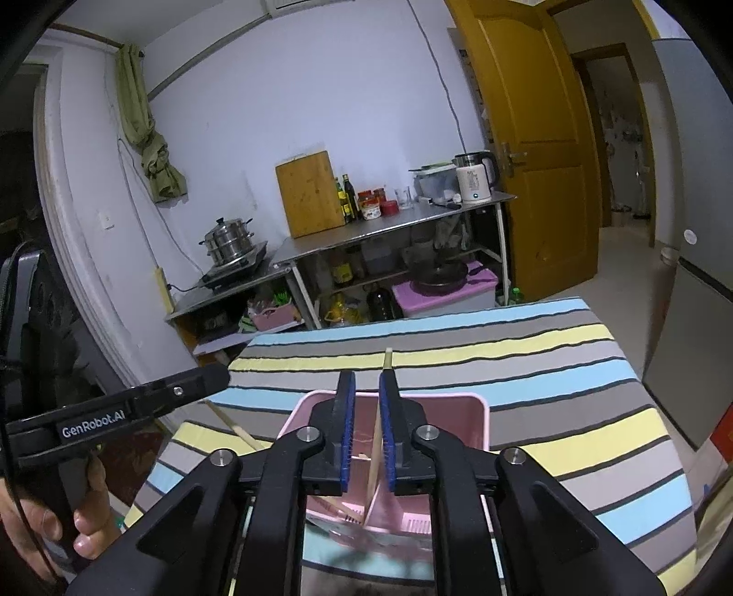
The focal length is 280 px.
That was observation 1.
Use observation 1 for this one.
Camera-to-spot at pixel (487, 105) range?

Approx. 1.04 m.

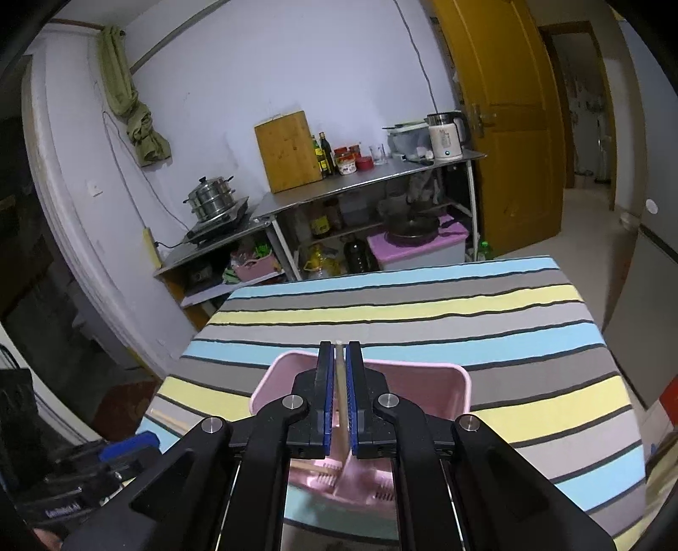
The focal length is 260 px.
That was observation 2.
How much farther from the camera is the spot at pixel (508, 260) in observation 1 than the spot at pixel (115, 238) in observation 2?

0.52 m.

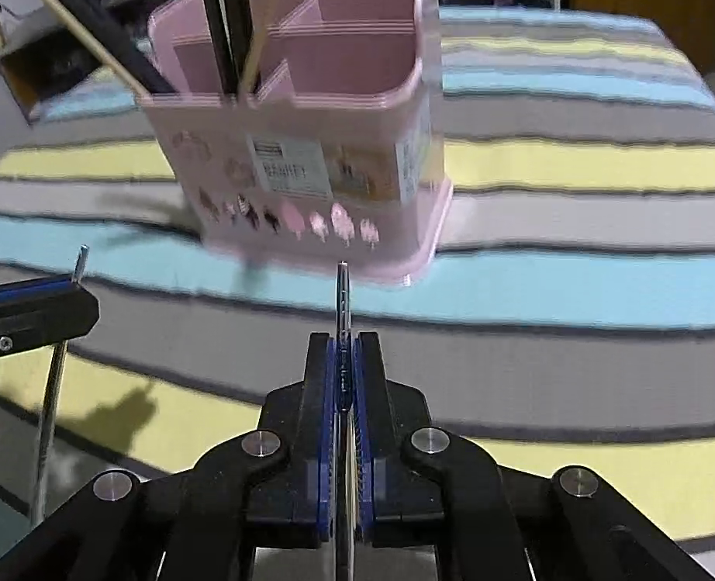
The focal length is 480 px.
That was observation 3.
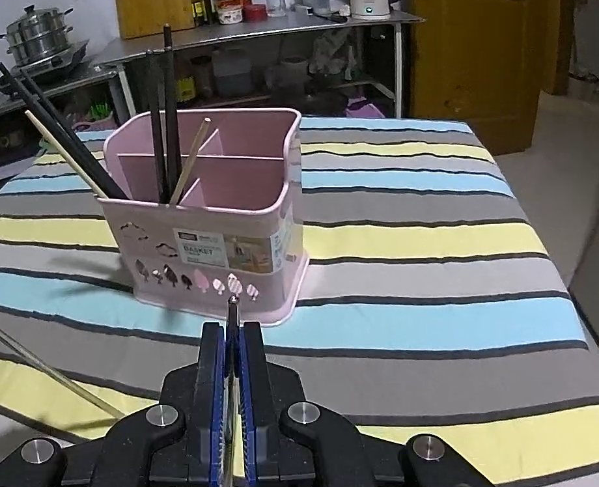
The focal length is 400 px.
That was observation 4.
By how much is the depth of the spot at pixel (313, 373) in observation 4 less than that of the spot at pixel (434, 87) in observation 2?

0.92 m.

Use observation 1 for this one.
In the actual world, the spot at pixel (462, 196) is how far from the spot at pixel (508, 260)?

Approx. 0.49 m.

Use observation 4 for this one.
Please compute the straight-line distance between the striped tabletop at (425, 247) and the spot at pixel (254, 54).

Approx. 1.49 m.

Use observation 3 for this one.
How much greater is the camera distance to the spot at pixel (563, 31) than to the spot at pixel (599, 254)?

Approx. 0.19 m.

